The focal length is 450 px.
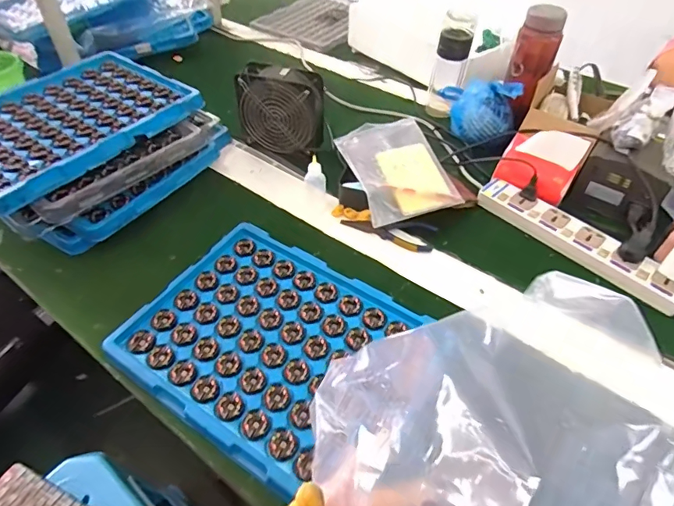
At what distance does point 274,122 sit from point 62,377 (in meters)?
0.984

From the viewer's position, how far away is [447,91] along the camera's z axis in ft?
2.984

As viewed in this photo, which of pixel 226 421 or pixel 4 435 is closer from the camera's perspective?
pixel 226 421

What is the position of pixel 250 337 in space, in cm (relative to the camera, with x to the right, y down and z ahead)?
(-11.2, 10.9, 57.7)

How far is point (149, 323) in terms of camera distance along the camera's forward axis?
1.927 feet

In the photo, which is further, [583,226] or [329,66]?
[329,66]

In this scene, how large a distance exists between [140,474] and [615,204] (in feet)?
4.009

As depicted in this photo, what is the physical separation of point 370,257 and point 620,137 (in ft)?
1.443

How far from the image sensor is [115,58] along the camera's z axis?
86.7cm

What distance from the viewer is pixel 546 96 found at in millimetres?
866

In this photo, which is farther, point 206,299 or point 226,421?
point 206,299

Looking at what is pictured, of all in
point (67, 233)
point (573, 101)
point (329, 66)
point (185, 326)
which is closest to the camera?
point (185, 326)

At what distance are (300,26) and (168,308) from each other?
973 mm

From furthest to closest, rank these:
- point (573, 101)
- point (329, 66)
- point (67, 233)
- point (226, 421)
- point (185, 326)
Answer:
point (329, 66)
point (573, 101)
point (67, 233)
point (185, 326)
point (226, 421)

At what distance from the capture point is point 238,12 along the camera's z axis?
5.034 feet

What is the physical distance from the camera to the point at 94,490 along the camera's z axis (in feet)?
2.251

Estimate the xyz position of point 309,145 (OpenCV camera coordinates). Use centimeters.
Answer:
(-5.2, -20.1, 83.9)

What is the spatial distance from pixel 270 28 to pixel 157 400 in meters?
1.075

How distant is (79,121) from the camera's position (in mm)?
737

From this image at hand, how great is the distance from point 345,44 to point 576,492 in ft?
3.834

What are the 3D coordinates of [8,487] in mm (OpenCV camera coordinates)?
(-482, 344, 656)

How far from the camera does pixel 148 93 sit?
0.803 metres

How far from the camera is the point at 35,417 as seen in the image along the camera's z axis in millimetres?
1229
